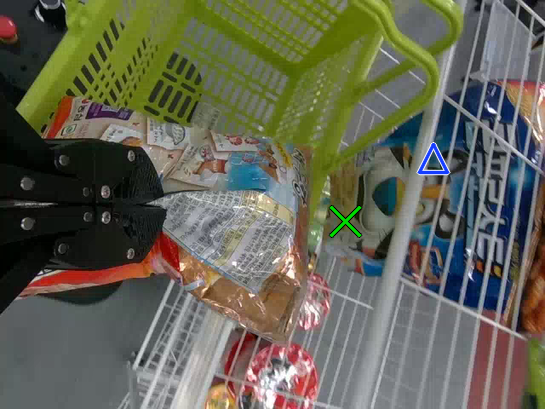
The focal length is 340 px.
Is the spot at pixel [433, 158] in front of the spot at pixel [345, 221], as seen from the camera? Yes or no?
yes
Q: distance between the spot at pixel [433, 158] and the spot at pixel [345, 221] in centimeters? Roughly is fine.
15 cm
